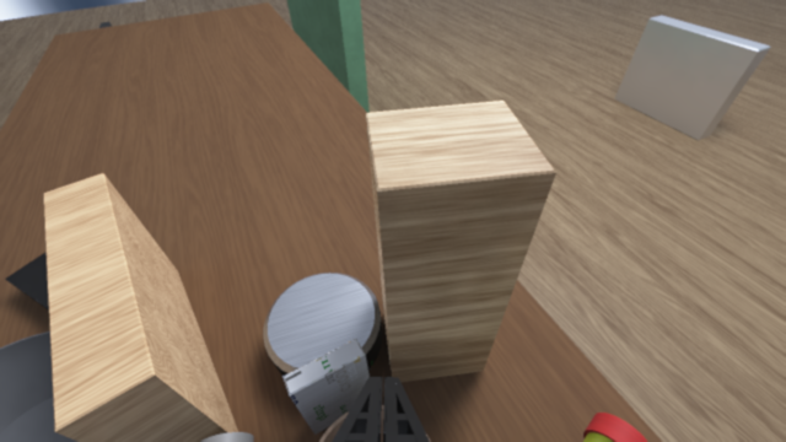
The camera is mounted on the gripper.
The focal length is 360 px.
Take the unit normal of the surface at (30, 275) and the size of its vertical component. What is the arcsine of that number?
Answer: 90 degrees.
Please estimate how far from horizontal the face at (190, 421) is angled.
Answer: 90 degrees.
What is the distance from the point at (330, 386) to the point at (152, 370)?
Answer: 89 mm.
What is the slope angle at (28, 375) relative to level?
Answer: 50 degrees.
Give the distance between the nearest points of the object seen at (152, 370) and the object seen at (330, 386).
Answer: 43 mm.
